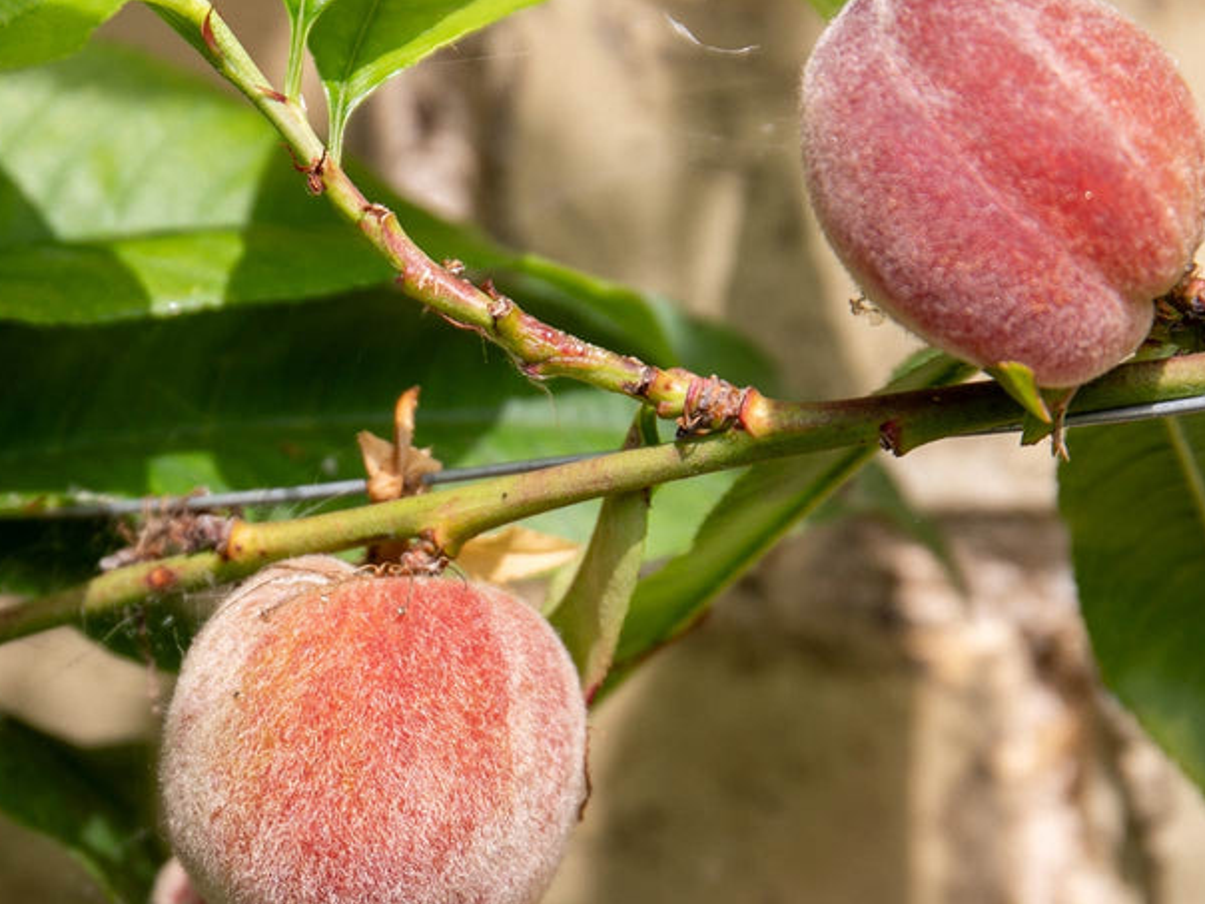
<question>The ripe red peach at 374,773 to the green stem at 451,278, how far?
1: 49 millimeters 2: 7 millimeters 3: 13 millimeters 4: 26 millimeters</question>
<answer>1</answer>
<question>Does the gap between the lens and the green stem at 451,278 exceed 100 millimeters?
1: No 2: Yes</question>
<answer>2</answer>
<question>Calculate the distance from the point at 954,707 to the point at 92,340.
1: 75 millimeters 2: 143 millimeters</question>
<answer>2</answer>
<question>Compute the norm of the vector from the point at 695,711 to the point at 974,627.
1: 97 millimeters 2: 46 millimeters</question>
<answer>2</answer>
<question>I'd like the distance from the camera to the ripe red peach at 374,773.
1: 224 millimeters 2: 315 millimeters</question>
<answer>1</answer>
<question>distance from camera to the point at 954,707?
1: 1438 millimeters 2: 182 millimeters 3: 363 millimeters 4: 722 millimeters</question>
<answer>3</answer>
